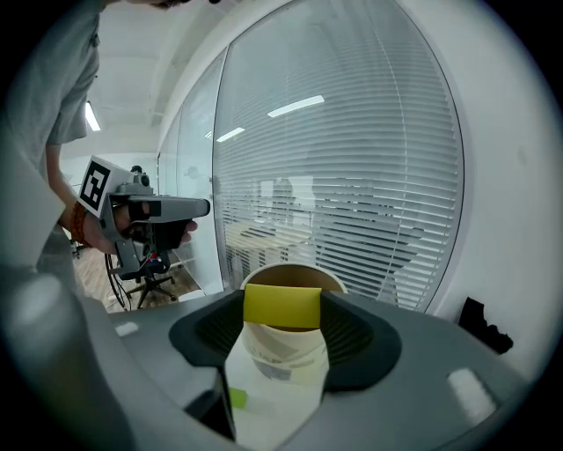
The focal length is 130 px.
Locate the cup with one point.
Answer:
(290, 352)

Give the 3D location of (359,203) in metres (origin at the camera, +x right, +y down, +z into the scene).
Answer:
(0.218, -0.061, 0.350)

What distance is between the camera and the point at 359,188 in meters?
0.342

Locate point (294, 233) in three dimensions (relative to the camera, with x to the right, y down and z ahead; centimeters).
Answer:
(4.0, 3.6, 48.9)

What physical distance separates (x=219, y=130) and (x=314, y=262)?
2.901 feet

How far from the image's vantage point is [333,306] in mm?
70

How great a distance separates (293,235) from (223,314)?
436mm

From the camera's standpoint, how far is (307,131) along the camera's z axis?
0.397m

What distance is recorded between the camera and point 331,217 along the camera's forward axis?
40.5 cm

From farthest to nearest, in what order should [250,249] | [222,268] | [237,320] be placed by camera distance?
[222,268] > [250,249] > [237,320]

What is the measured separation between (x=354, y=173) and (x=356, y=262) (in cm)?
26.5

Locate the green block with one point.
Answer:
(236, 398)

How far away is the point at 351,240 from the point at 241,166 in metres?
0.565

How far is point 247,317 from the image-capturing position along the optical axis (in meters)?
0.088

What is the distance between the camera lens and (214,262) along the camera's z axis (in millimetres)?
888

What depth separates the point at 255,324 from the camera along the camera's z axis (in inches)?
5.38

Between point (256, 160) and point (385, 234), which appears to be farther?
point (256, 160)

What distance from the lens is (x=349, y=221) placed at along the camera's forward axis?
1.227 ft

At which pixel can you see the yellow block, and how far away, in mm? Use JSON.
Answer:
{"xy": [281, 304], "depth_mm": 90}

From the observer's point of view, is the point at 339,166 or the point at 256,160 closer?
the point at 339,166
